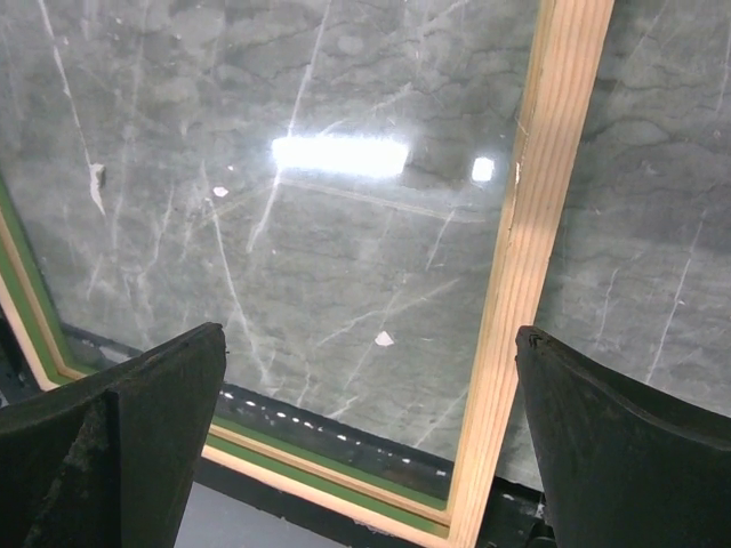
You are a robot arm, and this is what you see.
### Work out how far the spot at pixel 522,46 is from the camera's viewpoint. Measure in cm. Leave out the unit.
15.7

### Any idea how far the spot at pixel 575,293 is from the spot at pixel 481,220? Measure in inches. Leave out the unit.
1.9

